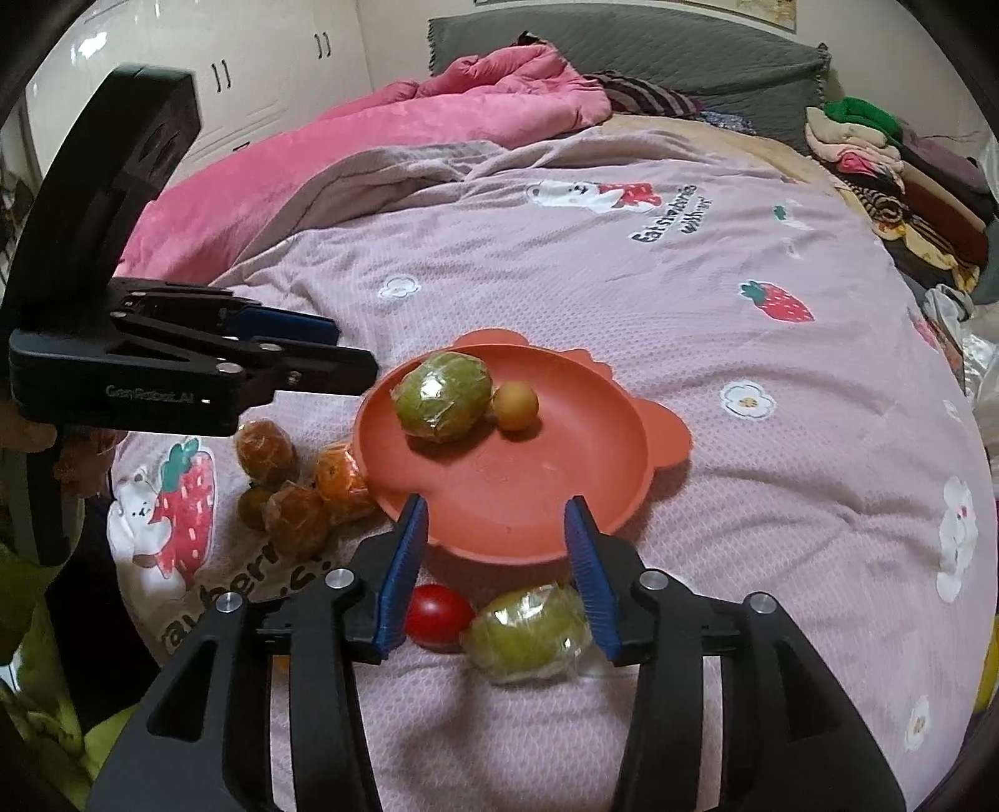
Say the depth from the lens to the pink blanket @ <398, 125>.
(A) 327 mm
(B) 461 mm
(B)

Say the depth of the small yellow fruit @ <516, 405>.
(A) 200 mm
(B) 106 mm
(A)

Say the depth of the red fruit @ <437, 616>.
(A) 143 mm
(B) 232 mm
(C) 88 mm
(A)

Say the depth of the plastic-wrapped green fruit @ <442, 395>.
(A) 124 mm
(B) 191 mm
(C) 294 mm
(B)

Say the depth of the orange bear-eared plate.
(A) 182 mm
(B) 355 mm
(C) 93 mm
(A)

